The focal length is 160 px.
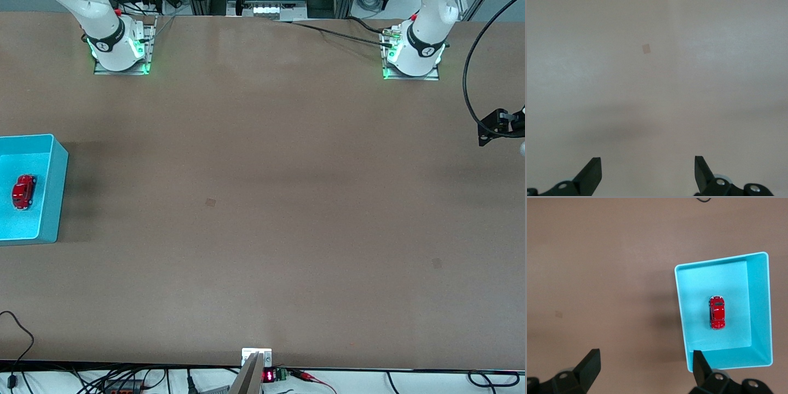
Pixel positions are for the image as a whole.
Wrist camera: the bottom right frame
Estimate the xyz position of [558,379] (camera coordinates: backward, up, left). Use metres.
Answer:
(-0.102, -0.054, 0.065)

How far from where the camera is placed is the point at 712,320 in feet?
1.686

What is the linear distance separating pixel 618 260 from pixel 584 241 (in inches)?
5.16

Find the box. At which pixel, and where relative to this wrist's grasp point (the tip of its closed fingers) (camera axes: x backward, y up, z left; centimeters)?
[760,312], offset (-29.5, 1.3, -31.0)

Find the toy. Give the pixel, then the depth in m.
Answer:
(717, 312), 0.495 m

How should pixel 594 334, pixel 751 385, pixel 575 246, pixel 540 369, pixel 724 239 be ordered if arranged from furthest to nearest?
pixel 540 369, pixel 594 334, pixel 575 246, pixel 724 239, pixel 751 385

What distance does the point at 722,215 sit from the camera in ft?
1.585

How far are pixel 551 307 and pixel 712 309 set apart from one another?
0.578 metres

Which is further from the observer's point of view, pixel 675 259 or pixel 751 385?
pixel 675 259

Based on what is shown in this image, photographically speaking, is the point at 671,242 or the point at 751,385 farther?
the point at 671,242

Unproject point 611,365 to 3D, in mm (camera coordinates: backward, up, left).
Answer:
(-602, -264, 180)

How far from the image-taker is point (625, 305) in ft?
1.832

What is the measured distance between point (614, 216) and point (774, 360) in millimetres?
728

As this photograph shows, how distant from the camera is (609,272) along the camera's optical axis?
0.545 metres

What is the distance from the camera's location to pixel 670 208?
49.4 cm

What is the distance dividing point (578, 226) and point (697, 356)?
57.7cm

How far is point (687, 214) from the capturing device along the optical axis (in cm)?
49.3

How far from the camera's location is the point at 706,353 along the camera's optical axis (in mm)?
546

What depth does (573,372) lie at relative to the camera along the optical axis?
114 mm
